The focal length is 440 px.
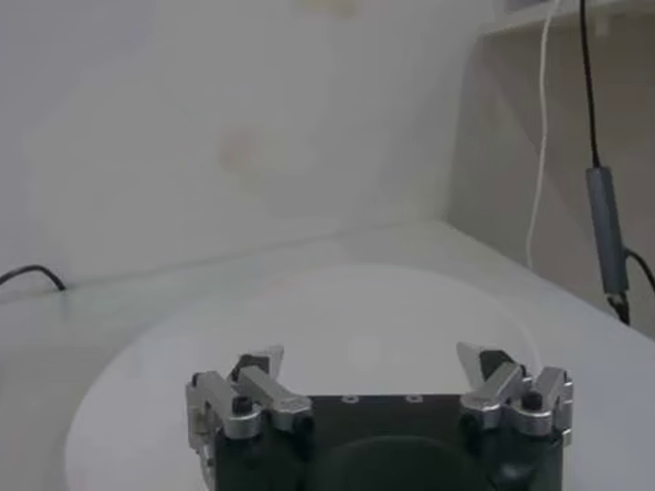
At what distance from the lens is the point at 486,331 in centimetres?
34.2

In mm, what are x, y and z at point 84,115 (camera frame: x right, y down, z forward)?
(-295, -158, 551)

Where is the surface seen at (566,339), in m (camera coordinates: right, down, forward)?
(0.192, 0.075, 0.340)

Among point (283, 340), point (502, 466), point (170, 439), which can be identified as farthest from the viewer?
point (283, 340)

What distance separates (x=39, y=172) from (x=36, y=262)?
11.6 cm

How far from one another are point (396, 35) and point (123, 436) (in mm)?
565

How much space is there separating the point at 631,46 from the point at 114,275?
84.4 cm

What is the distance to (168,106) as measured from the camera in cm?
56.7

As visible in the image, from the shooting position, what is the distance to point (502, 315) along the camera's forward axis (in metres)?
0.34

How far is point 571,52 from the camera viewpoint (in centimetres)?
64.7

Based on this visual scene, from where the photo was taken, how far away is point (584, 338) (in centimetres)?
33.8

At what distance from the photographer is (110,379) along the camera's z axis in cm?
32.9

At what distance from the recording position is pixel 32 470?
29.2 cm

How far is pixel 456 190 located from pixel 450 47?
20.8cm

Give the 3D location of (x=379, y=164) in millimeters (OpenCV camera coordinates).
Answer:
(77, -118, 646)

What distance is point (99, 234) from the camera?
1.943ft

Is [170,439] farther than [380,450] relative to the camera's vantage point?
Yes

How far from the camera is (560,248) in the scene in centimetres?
76.2

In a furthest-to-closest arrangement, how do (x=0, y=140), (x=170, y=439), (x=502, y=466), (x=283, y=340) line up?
(x=0, y=140), (x=283, y=340), (x=170, y=439), (x=502, y=466)

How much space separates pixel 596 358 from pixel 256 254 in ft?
1.42

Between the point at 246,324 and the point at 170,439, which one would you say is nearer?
the point at 170,439

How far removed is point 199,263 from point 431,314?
351mm

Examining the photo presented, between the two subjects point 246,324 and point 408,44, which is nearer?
point 246,324
